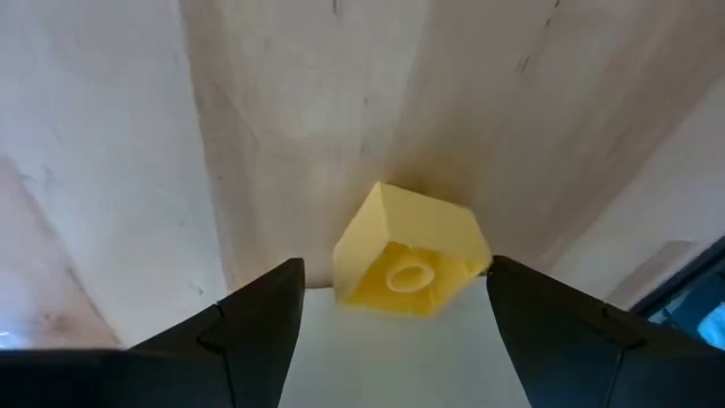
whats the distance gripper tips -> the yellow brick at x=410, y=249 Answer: 0.015 meters.
